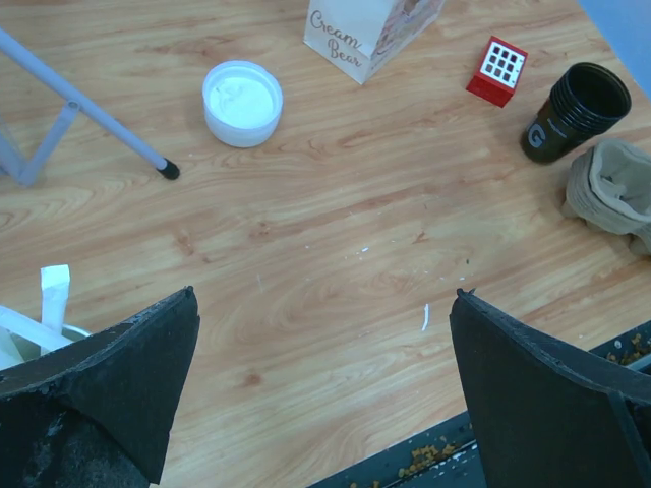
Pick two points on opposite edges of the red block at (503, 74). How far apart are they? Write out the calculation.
Actual size ≈ 6.0 cm
Opposite edges: (480, 63), (516, 81)
Size in the image = √((516 − 480)² + (81 − 63)²) = 40 px
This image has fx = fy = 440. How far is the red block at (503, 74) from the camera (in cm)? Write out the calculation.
Depth = focal length × actual size ÷ size in the image = 440 × 6.0 ÷ 40 = 66.0 cm
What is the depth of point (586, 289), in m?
0.569
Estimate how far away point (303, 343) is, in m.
0.480
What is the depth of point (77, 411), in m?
0.076
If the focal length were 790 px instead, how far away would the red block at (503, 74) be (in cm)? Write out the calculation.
Depth = focal length × actual size ÷ size in the image = 790 × 6.0 ÷ 40 = 118.5 cm
